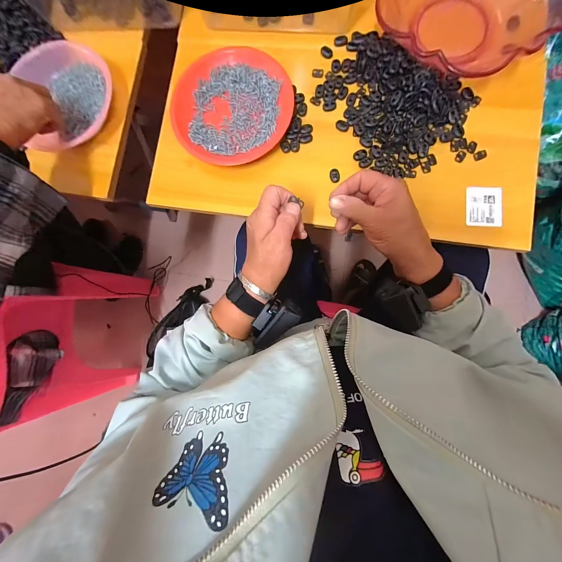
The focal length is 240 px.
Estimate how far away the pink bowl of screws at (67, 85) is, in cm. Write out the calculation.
Edges: (58, 40), (58, 151)
Actual span ≈ 19.0 cm
Apparent span = 151 − 40 = 111 px
Depth = focal length × actual span / apparent span = 240 × 19.0 / 111 = 41.1 cm
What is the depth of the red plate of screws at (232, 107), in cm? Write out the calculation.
Edges: (169, 107), (294, 107)
Actual span ≈ 20.3 cm
Apparent span = 294 − 169 = 125 px
Depth = focal length × actual span / apparent span = 240 × 20.3 / 125 = 39.0 cm
